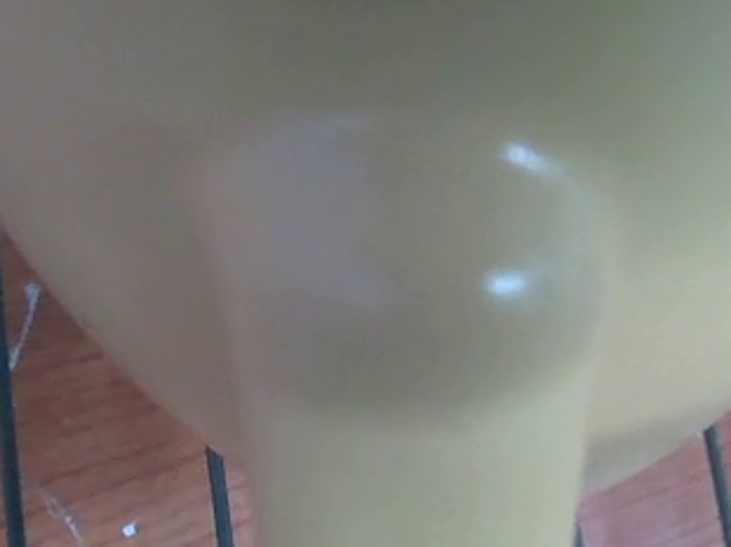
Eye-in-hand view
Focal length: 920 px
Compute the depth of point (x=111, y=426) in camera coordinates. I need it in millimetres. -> 165
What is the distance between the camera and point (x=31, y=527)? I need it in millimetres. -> 161
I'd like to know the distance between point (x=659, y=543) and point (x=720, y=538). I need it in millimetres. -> 15
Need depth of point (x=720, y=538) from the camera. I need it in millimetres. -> 189
